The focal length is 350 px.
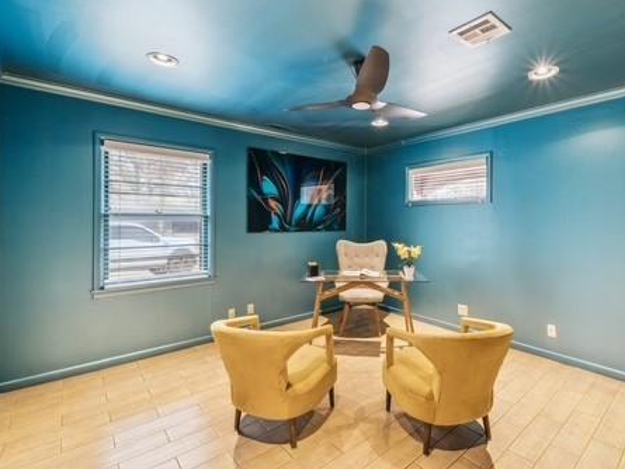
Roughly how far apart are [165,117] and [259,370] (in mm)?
2636

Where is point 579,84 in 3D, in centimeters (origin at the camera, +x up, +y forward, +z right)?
(117, 243, 209)

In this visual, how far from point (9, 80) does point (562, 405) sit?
4677mm

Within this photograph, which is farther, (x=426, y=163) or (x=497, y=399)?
(x=426, y=163)

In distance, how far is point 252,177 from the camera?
404 cm

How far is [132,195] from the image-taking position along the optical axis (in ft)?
11.2

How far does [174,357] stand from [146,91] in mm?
2378

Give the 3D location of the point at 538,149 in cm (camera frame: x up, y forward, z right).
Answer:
(81, 302, 215)

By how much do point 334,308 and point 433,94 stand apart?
306 centimetres

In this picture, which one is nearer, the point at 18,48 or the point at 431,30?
the point at 431,30

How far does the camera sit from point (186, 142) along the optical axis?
3612 mm

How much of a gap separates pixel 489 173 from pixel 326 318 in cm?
260

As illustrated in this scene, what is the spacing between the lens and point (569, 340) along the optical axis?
113 inches

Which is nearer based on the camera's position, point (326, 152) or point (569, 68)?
point (569, 68)

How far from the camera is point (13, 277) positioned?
9.70 ft

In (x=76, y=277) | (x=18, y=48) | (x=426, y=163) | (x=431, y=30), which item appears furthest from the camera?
(x=426, y=163)

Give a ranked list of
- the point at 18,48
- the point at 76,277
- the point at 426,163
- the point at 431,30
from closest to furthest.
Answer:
the point at 431,30 → the point at 18,48 → the point at 76,277 → the point at 426,163

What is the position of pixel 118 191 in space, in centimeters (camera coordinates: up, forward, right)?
(39, 334, -168)

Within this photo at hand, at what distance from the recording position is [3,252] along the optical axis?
2914mm

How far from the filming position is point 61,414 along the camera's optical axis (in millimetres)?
2635

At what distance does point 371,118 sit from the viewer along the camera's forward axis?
11.3 feet

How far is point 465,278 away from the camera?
3.71 metres

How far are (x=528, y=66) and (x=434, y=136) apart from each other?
179cm
